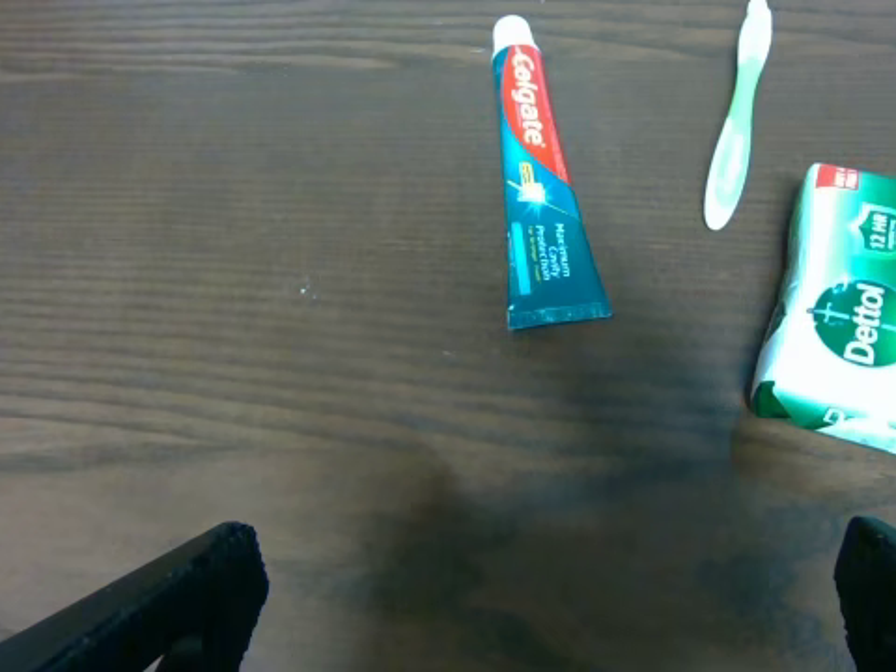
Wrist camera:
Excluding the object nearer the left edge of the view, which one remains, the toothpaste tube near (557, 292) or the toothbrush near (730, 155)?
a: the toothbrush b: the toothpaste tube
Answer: a
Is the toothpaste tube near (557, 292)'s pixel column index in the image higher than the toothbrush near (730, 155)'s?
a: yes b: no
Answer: b
